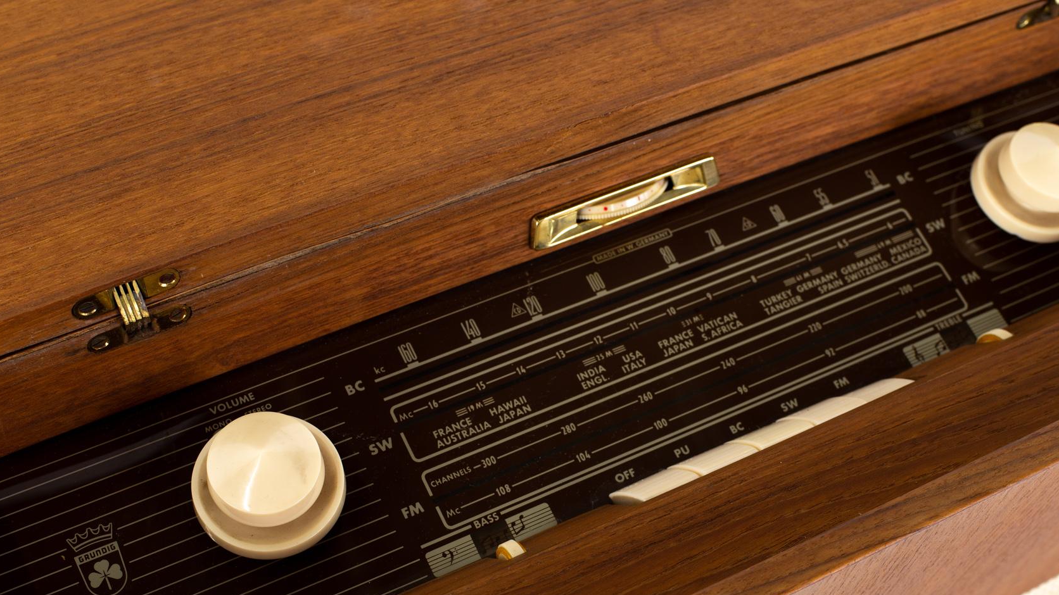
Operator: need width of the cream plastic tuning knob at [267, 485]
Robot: It's about 0.044 m across.
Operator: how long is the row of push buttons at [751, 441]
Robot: I'd guess 0.098 m.
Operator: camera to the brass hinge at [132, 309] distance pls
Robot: The brass hinge at [132, 309] sits about 0.475 m away.
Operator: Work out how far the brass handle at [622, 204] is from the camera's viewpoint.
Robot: Looks like 0.540 m.
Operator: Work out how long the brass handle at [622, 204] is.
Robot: About 0.066 m, I think.
